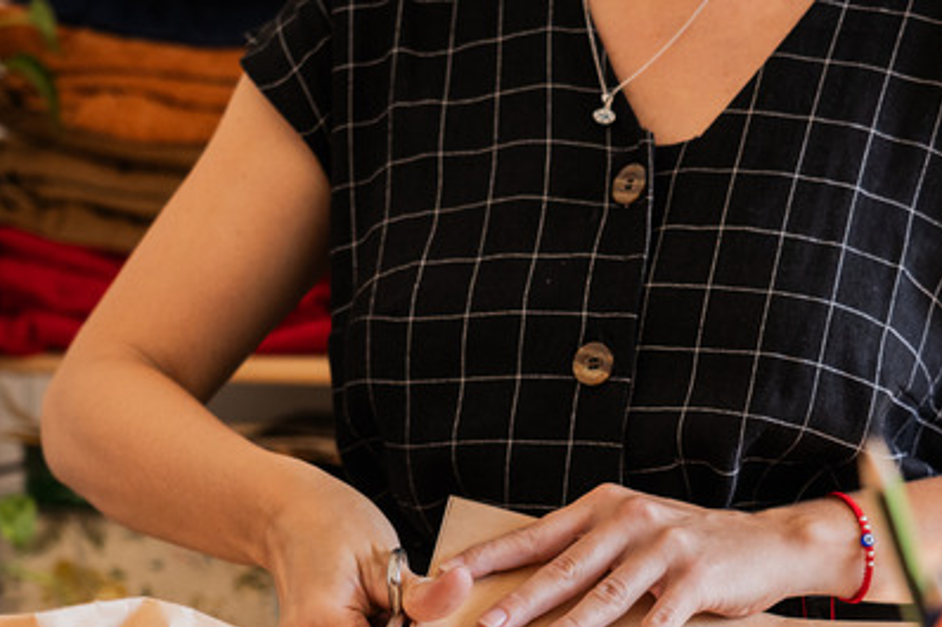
Q1. Report the depth value at the green pen near (x=898, y=516). No need to be exact. Spell it out.
A1. eighty-three centimetres

Q2. Is the camera closer to the spot at (x=614, y=583) than to the spot at (x=495, y=225)?
A2. yes

Q3. In this picture, how far from the camera is the spot at (x=921, y=438)? No need to be exact. Spell it out.
A3. one hundred eighty centimetres

Q4. distance camera the spot at (x=481, y=417)
No need to be exact. Spell it out.
A4. one hundred eighty centimetres

